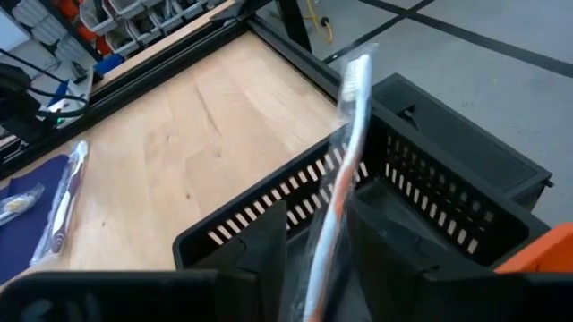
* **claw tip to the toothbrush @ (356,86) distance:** 4 inches.
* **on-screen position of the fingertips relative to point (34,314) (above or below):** Above.
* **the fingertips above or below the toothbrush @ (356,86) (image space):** Below.
